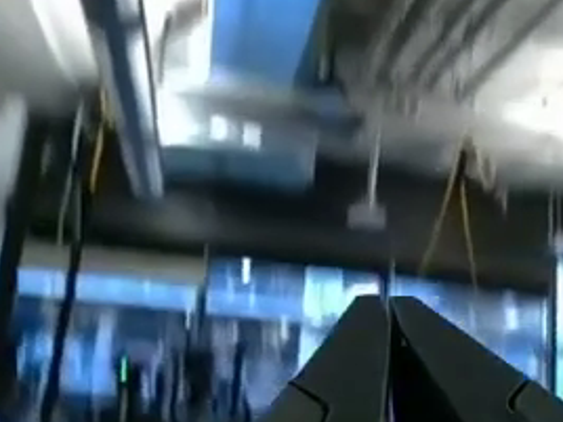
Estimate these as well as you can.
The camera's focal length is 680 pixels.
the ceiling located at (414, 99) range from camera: 3848 mm
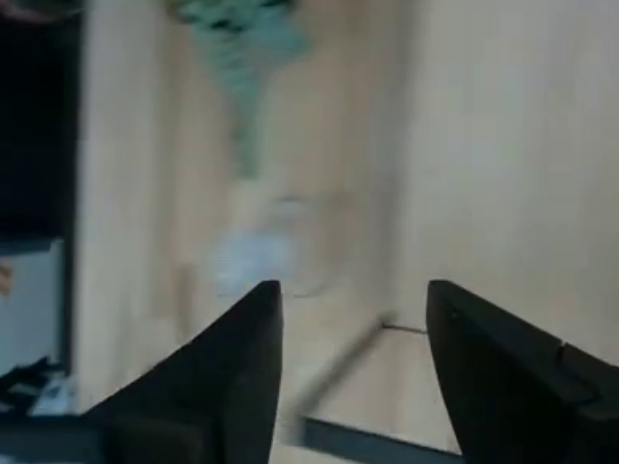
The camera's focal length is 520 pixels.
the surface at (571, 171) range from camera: 259 mm
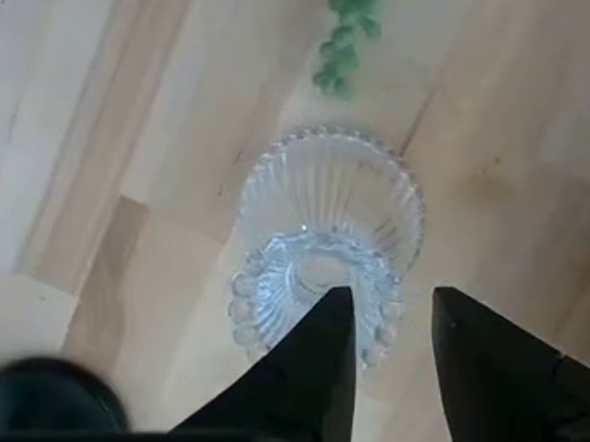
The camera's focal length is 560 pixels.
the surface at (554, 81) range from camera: 191 mm
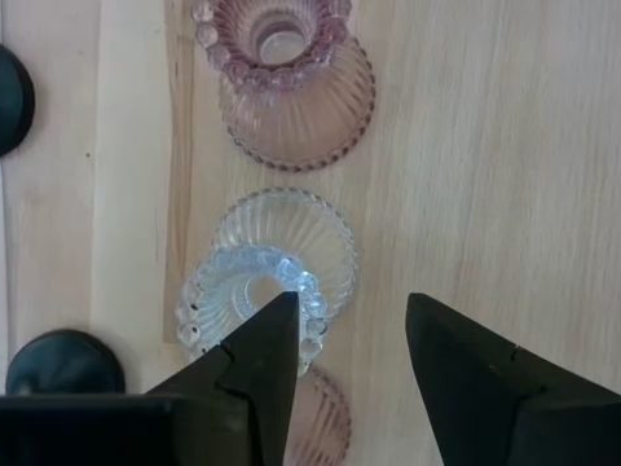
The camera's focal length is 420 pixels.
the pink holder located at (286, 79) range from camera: 105 mm
